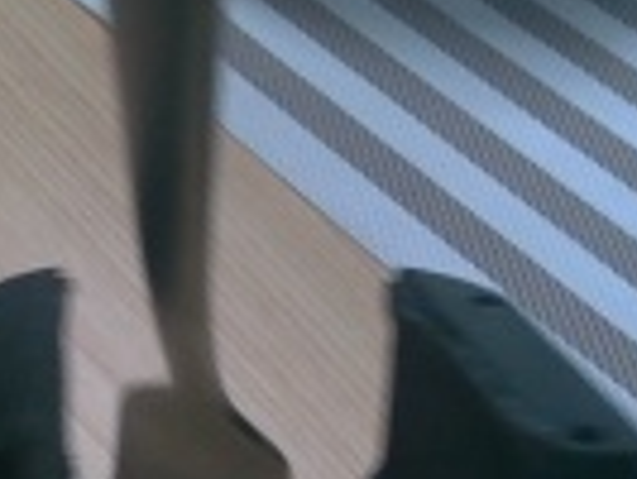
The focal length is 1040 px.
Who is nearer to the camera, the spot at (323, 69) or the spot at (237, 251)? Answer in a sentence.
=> Checking the spot at (323, 69) against the spot at (237, 251), the one with less depth is the spot at (237, 251).
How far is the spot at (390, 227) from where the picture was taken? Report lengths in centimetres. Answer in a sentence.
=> The image puts the spot at (390, 227) at a depth of 23.2 cm.
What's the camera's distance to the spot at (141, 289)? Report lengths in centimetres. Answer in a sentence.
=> Relative to the camera, the spot at (141, 289) sits at a depth of 21.1 cm.
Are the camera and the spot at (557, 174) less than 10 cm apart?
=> Nope
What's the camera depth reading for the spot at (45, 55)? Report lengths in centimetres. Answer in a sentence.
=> The spot at (45, 55) lies at roughly 24.5 cm from the camera.
